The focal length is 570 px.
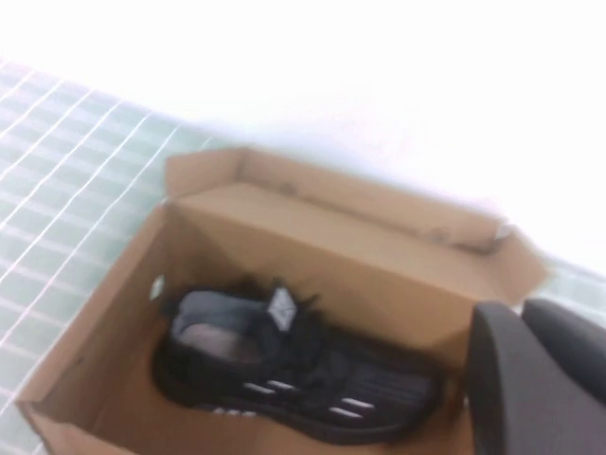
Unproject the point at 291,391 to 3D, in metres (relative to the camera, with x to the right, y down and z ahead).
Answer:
(-0.009, 0.151, 0.573)

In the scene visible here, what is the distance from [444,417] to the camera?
601 millimetres

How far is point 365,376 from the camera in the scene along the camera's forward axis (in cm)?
59.9

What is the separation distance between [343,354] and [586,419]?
1.796 feet

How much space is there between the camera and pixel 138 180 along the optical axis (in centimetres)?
74.8

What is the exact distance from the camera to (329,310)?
65.0cm

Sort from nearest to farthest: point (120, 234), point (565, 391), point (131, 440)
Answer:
point (565, 391), point (131, 440), point (120, 234)

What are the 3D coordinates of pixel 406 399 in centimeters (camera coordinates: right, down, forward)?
(10.8, 16.3, 58.6)

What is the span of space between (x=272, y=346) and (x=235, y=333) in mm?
53

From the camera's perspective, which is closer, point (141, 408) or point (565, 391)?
point (565, 391)

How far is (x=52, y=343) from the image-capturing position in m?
0.65

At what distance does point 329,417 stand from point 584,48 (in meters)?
0.43

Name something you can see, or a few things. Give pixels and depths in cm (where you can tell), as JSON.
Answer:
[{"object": "box", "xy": [312, 228]}, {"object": "sneaker", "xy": [293, 365], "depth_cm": 58.6}]

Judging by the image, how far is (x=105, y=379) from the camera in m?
0.57

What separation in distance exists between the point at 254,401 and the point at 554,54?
0.45m

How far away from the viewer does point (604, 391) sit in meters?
0.09

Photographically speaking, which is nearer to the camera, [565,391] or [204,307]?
[565,391]

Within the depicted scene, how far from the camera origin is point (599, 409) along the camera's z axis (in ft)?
0.26
